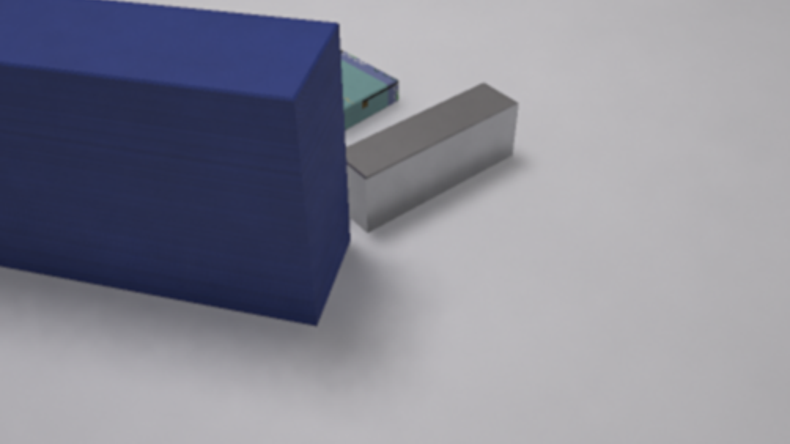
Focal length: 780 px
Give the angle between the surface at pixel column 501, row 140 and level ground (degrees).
90

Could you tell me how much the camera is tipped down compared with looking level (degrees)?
42

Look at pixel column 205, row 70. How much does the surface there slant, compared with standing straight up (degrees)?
90

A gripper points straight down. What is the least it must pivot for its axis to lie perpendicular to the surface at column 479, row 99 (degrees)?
0

